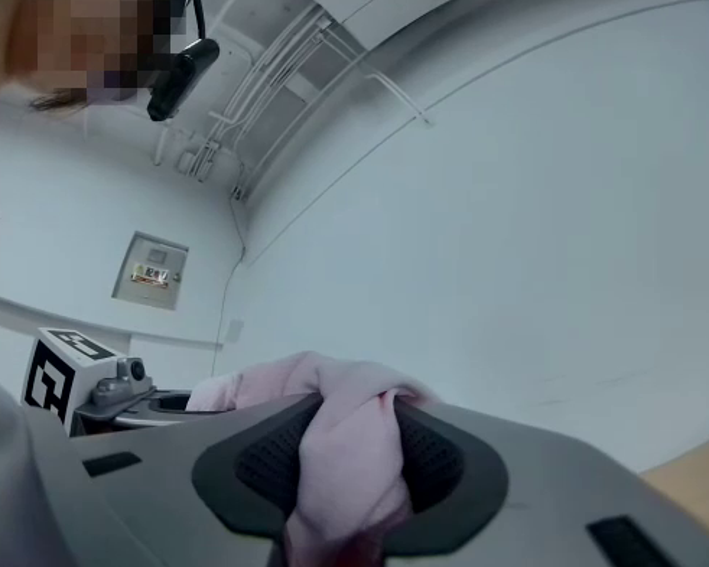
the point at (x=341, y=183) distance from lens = 1.1 m
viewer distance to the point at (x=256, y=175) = 1.8 m
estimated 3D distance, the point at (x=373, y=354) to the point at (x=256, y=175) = 1.9 m
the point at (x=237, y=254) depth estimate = 1.8 m
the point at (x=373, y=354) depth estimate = 0.7 m
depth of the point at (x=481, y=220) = 0.6 m
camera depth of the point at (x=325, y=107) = 1.4 m
